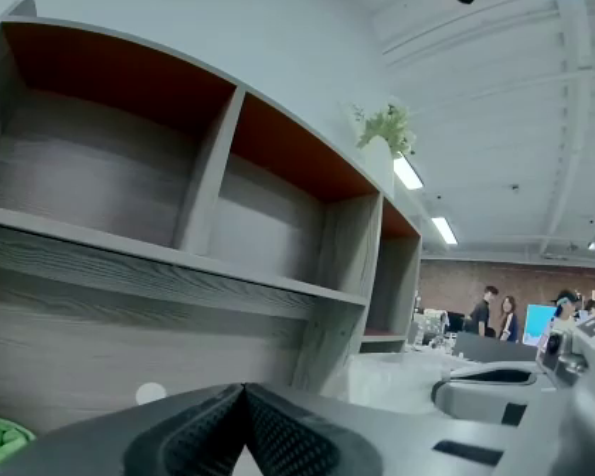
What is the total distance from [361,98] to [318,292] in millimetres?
739

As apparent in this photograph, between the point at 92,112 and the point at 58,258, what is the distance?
21.6cm

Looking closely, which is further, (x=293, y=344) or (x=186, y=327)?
(x=293, y=344)

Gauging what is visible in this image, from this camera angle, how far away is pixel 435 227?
4004 mm

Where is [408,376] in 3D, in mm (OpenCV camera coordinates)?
(97, 106, 150)

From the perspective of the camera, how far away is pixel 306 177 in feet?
1.359

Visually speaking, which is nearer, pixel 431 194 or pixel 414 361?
pixel 414 361

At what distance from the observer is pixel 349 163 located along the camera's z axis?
1.153ft

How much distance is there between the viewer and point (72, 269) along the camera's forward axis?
0.543 feet

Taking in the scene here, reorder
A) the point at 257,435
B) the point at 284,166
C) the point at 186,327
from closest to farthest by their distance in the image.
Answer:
the point at 257,435, the point at 186,327, the point at 284,166

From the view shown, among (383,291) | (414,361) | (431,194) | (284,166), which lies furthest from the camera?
(431,194)

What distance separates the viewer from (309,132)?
293 mm

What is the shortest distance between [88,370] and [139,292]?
14.1cm

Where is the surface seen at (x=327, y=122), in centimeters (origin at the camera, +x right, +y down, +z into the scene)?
(8.7, -30.0, 55.7)

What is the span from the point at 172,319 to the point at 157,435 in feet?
0.890

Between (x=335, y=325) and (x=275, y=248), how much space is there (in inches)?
7.28

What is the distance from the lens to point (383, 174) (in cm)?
53.2

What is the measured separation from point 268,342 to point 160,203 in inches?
12.23

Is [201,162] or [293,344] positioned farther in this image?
[293,344]

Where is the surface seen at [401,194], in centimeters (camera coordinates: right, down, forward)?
(159.9, -68.7, 333.6)

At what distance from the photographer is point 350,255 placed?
1.383 feet

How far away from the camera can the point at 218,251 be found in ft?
1.065

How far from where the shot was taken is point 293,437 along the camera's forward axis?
0.054m
